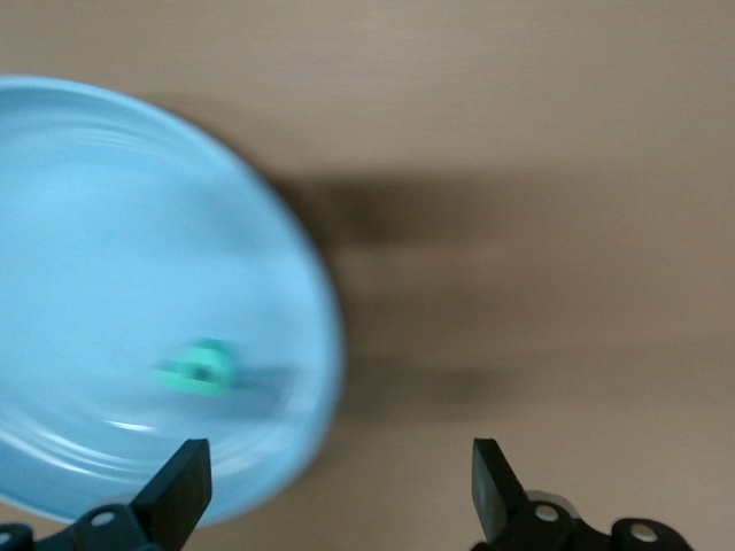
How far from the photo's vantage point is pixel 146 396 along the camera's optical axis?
206mm

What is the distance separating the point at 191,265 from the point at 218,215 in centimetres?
2.6

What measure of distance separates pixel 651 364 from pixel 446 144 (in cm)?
13.7

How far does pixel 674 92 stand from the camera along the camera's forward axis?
0.533 ft

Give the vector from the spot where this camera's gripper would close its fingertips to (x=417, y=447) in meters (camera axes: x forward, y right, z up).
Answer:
(0.054, 0.033, -0.020)

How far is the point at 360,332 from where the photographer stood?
19.8 centimetres

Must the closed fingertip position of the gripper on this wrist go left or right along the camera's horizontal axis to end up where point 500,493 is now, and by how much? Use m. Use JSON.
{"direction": "right", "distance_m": 0.044}

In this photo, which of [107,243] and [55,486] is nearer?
[107,243]

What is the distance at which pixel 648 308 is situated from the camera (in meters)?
0.191

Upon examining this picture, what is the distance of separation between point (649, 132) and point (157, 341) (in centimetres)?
21.9

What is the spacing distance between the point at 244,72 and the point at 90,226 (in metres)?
0.089

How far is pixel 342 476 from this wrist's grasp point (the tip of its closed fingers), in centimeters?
7.2

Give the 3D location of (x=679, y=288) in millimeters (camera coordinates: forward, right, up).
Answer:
(188, 131, -3)

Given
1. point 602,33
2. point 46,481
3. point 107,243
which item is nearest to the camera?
point 602,33

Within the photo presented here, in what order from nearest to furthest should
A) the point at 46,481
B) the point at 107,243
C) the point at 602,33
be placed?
the point at 602,33 < the point at 107,243 < the point at 46,481

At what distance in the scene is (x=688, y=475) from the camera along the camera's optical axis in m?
0.221

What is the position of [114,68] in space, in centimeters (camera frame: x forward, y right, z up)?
(16.5, -9.6, 7.9)

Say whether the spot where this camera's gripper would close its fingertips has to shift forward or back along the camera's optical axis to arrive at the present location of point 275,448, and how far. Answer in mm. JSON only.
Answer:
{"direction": "forward", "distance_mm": 39}

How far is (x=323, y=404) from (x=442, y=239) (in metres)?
0.085

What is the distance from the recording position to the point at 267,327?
0.629ft

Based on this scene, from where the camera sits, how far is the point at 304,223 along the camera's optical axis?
0.598 feet

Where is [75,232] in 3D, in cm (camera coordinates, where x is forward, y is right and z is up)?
(18.1, -12.2, 2.0)

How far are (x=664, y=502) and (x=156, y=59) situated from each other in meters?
0.309

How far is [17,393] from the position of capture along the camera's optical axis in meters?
0.205

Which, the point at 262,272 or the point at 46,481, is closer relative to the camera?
the point at 262,272

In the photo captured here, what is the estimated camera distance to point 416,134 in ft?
0.558

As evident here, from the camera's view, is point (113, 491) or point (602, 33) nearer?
point (602, 33)
